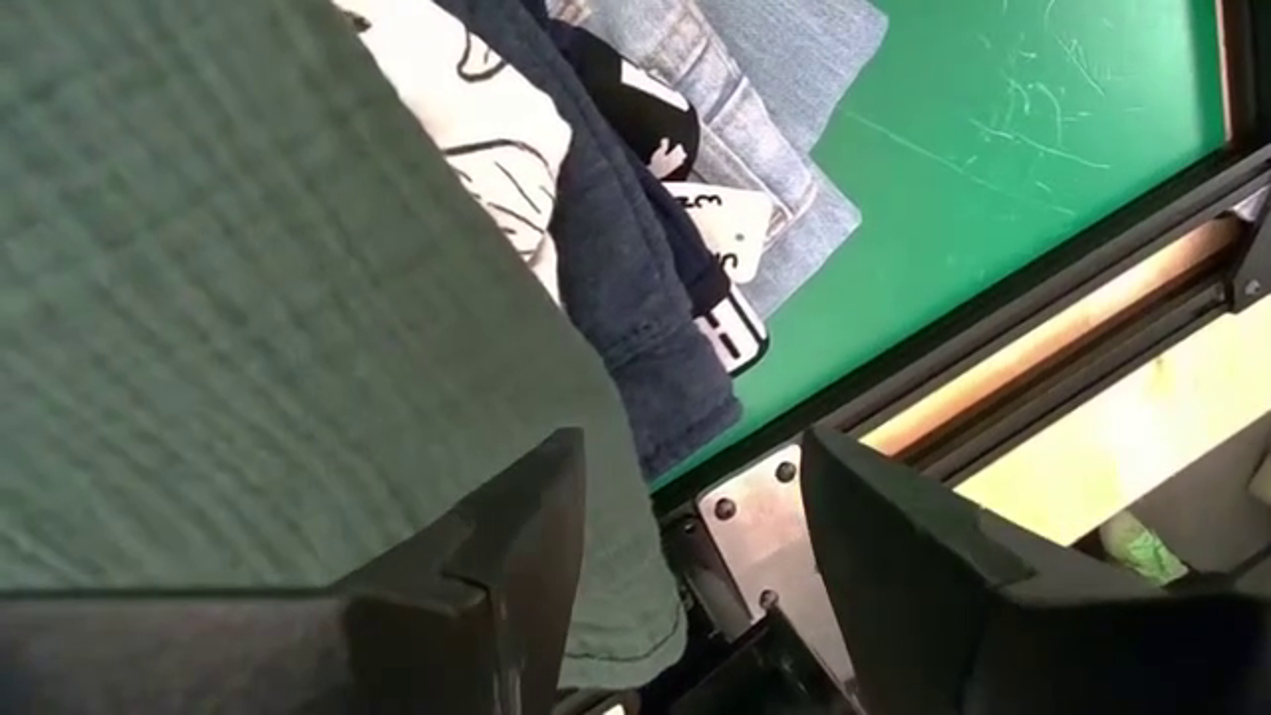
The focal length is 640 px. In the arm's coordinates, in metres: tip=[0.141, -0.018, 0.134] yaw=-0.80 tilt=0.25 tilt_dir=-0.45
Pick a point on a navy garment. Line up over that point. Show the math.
Navy garment: pixel (636, 261)
Spot straight below the gripper: (613, 362)
Gap right in the picture ≈ 0.006 m
Gap up in the picture ≈ 0.028 m
Picture right, in the arm's axes = (cos(yaw), sin(yaw)) = (cos(-0.80), sin(-0.80)) = (0.697, -0.717)
Picture up, in the arm's axes = (-sin(yaw), cos(yaw)) = (0.717, 0.697)
Move = gap right * picture right + gap up * picture up = 0.006 * (0.697, -0.717) + 0.028 * (0.717, 0.697) = (0.024, 0.015) m
Goal = tip + move = (0.141, -0.018) + (0.024, 0.015) = (0.165, -0.003) m
Distance to move = sqrt(0.024^2 + 0.015^2) = 0.028 m
Lined up before the move (within 0.02 m)? 0.028 >= 0.02, so no
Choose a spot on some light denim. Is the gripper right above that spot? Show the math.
Light denim: pixel (765, 90)
Spot straight below the gripper: (613, 362)
Gap right in the picture ≈ 0.058 m
Gap up in the picture ≈ 0.074 m
Picture right, in the arm's axes = (cos(yaw), sin(yaw)) = (cos(-0.80), sin(-0.80)) = (0.697, -0.717)
Picture up, in the arm's axes = (-sin(yaw), cos(yaw)) = (0.717, 0.697)
Move = gap right * picture right + gap up * picture up = 0.058 * (0.697, -0.717) + 0.074 * (0.717, 0.697) = (0.093, 0.010) m
Goal = tip + move = (0.141, -0.018) + (0.093, 0.010) = (0.234, -0.008) m
Distance to move = sqrt(0.093^2 + 0.010^2) = 0.094 m
Lined up (within 0.02 m)? 0.094 >= 0.02, so no
